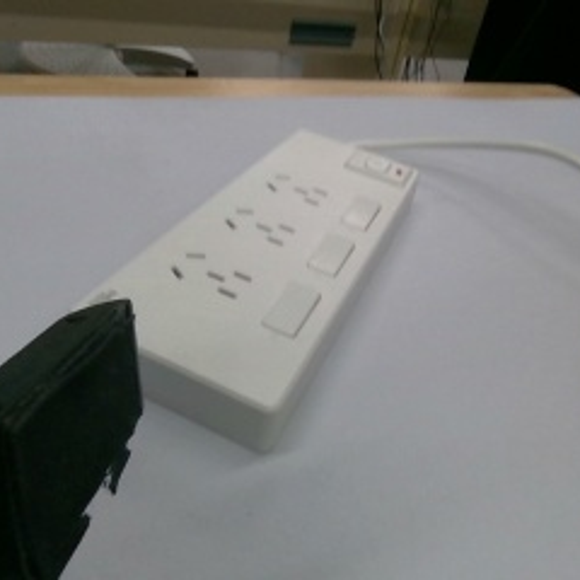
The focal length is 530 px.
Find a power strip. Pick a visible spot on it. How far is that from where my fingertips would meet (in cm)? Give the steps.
Where the fingertips would meet: pixel (357, 325), depth ≈ 11.4 cm
Power strip: pixel (242, 283), depth ≈ 21.8 cm
Ahead = object depth - fingertip depth = 21.8 - 11.4 = 10.4 cm
Right of the fingertips ≈ -3.8 cm
Down from the fingertips ≈ -1.0 cm
Straight-line distance = √(ahead² + right² + down²) = √(10.4² + (-3.8)² + (-1.0)²) = 11.1 cm
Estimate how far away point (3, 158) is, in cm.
30.1
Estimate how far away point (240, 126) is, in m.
0.39
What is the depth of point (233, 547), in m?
0.16
